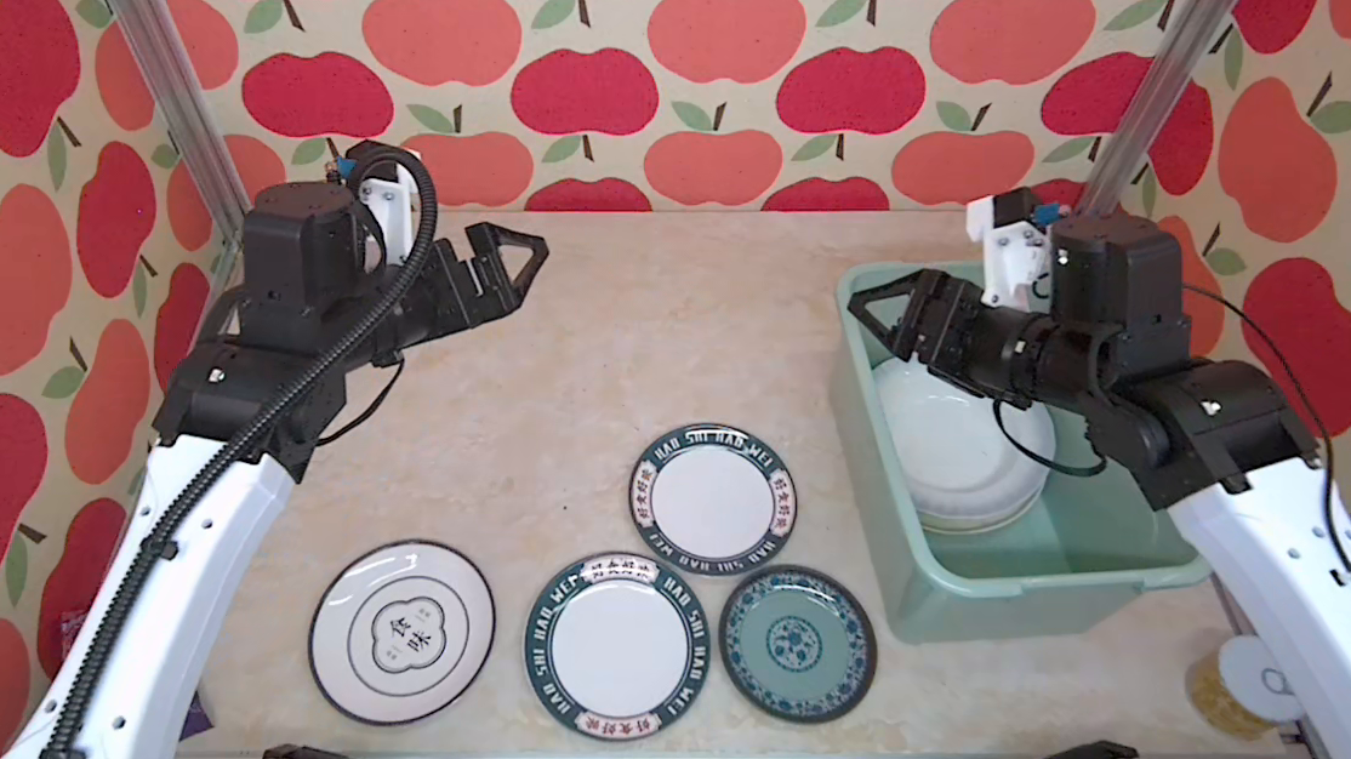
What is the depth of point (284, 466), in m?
0.485
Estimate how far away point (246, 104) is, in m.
1.128
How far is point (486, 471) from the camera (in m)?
0.987
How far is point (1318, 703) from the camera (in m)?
0.397
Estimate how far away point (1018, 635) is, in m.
0.875
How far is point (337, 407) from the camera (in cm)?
52.6
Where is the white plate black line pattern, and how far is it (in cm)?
(402, 633), 86.8 cm
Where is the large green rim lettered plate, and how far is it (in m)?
(616, 644), 0.860 m
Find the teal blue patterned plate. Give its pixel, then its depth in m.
(798, 641), 0.867 m
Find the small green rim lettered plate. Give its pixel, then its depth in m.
(710, 497), 0.958 m
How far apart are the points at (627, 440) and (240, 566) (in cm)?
59.2
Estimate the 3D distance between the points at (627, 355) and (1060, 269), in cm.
61.7
